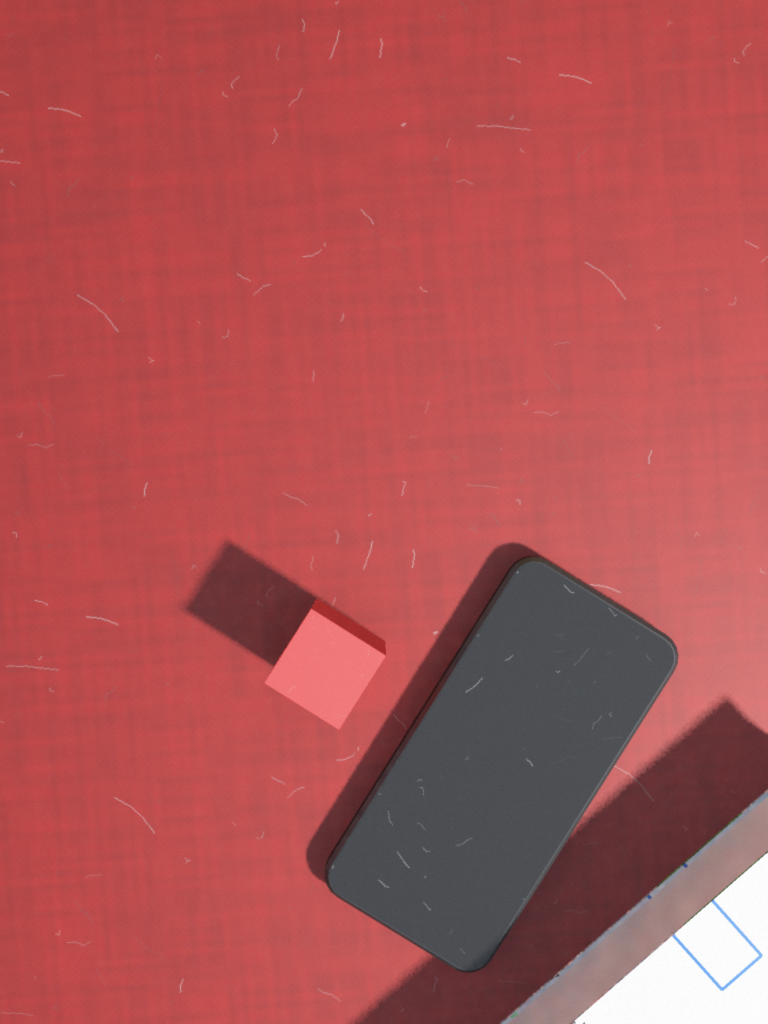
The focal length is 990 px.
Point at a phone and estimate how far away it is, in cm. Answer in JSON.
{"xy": [500, 764], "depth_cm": 35.1}
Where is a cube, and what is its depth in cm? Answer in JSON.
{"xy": [327, 664], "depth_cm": 32.8}
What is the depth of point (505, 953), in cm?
36.1
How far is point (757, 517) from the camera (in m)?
0.36
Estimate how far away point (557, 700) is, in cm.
35.0
